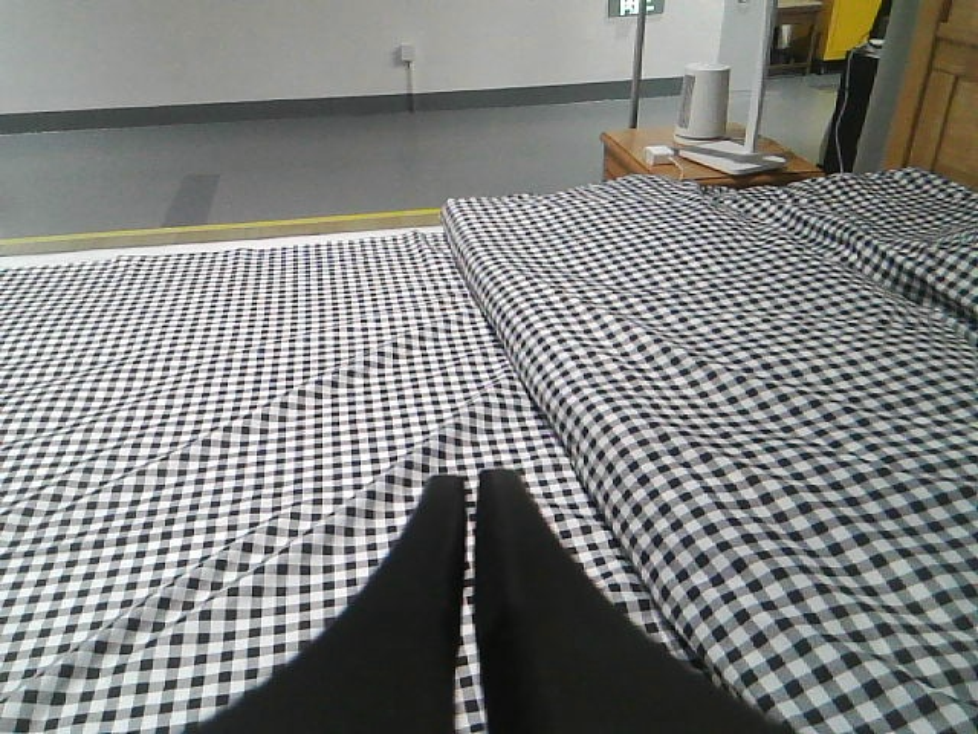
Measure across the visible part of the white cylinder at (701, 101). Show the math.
Actual size ≈ 11.7 cm
Endpoints: (681, 100), (728, 103)
Size in the image = √((728 − 681)² + (103 − 100)²) = 47 px
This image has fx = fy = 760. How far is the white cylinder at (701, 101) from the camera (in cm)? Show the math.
Depth = focal length × actual size / size in the image = 760 × 11.7 / 47 = 189.2 cm
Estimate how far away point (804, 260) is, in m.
1.075
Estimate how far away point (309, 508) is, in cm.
77.1
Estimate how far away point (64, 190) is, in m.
3.546
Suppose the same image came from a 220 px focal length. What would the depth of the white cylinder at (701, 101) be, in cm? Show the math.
Depth = focal length × actual size / size in the image = 220 × 11.7 / 47 = 54.8 cm
